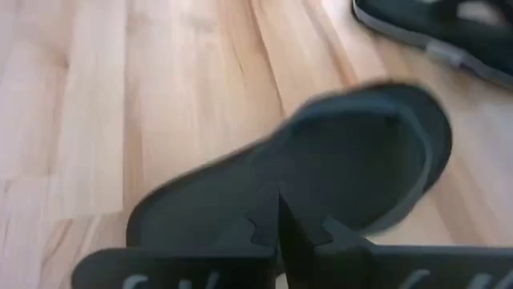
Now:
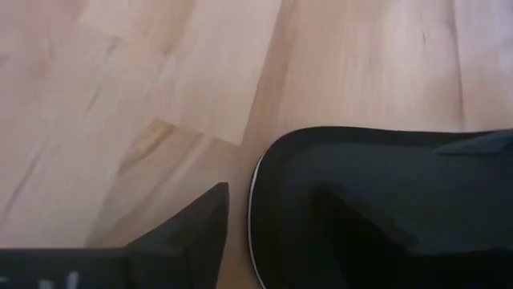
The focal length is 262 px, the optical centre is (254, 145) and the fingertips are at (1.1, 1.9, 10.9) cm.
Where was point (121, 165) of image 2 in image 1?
[42, 262]
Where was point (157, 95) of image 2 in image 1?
[52, 205]
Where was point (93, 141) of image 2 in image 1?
[17, 257]
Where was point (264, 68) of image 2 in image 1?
[124, 150]
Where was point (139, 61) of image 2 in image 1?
[31, 188]
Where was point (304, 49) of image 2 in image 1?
[151, 123]
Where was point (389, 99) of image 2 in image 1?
[224, 127]
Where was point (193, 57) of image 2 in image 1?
[69, 168]
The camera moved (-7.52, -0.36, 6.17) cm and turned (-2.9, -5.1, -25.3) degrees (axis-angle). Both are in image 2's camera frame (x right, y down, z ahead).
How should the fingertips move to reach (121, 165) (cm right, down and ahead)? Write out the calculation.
In image 1: (42, 262)
Lens distortion: small
Without the rotation = (42, 262) rotated by (2.9, 5.1, 25.3) degrees = (56, 151)
Parallax in x = 56 - 121 = -65 px
Pixels from centre = 56 - 254 = -198 px
Depth = (focal length * move right - pixels from centre * move ahead) / parallax = (262 * (-7.52) - (-198) * 6.17) / (-65) = (-1970.24 - (-1221.66)) / (-65) = -748.58 / (-65) = 11.5 cm
Right of the camera = (x - centre x) * depth / focal length = (121 - 254) * 11.5 / 262 = -5.8 cm
Down from the camera = (y - centre y) * depth / focal length = (165 - 145) * 11.5 / 262 = 0.9 cm
From the fingertips = (right, down, depth) - fingertips = (-5.8, 0.9, 11.5) - (1.1, 1.9, 10.9) = (-6.9, -1.0, 0.6) cm
Between the fingers? no
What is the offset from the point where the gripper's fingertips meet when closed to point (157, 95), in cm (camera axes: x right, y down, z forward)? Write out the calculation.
In image 1: (52, 205)
Lens distortion: small
Without the rotation = (52, 205) rotated by (2.9, 5.1, 25.3) degrees = (84, 107)
Parallax in x = 84 - 157 = -73 px
Pixels from centre = 84 - 254 = -170 px
Depth = (focal length * move right - pixels from centre * move ahead) / parallax = (262 * (-7.52) - (-170) * 6.17) / (-73) = (-1970.24 - (-1048.9)) / (-73) = -921.34 / (-73) = 12.6 cm
Right of the camera = (x - centre x) * depth / focal length = (157 - 254) * 12.6 / 262 = -4.7 cm
Down from the camera = (y - centre y) * depth / focal length = (95 - 145) * 12.6 / 262 = -2.4 cm
From the fingertips = (right, down, depth) - fingertips = (-4.7, -2.4, 12.6) - (1.1, 1.9, 10.9) = (-5.8, -4.3, 1.7) cm
Between the fingers? no
